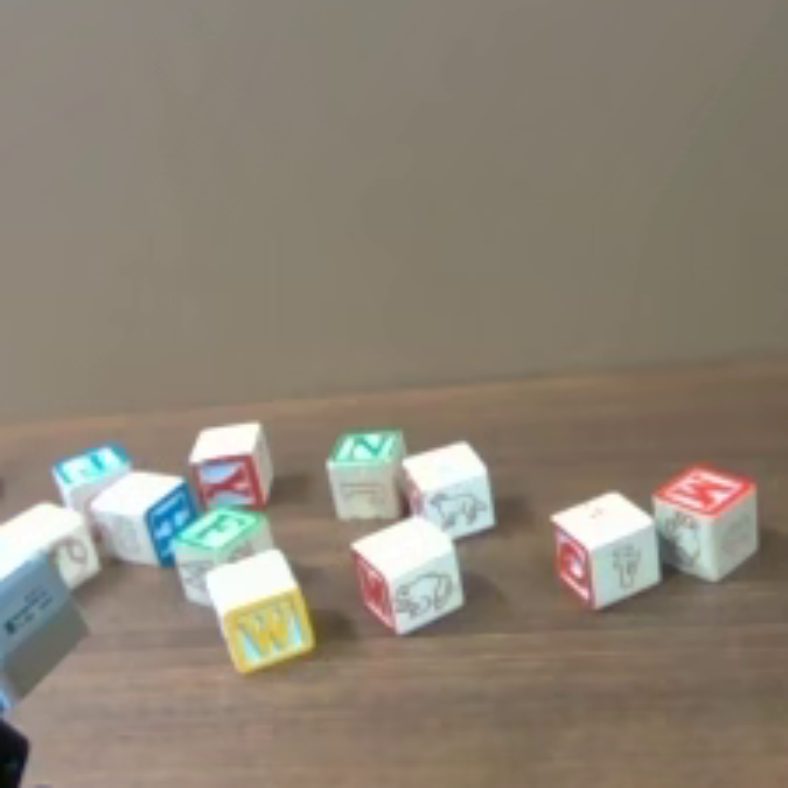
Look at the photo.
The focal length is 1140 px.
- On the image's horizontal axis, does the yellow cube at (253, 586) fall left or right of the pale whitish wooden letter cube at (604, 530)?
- left
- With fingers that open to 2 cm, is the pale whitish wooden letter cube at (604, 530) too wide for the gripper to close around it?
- yep
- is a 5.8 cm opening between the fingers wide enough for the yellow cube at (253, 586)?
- yep
